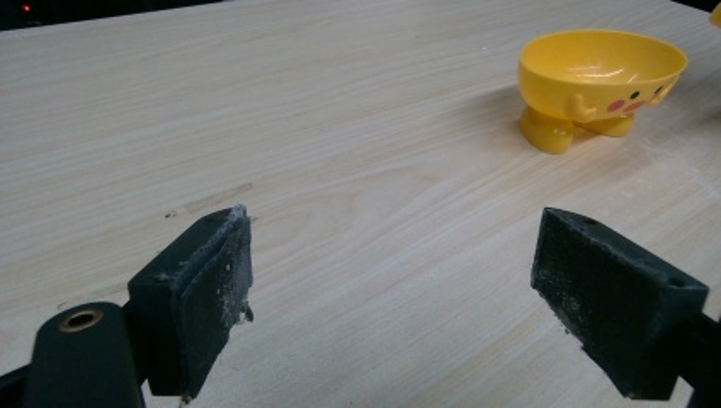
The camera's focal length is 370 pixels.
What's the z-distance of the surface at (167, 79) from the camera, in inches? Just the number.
12.3

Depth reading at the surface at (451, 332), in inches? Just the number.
6.9

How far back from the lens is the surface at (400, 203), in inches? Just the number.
9.0

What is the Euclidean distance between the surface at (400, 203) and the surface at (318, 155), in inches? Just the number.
2.7

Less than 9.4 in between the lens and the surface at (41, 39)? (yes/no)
no

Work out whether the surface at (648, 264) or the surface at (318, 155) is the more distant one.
surface at (318, 155)

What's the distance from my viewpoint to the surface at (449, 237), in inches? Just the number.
8.4

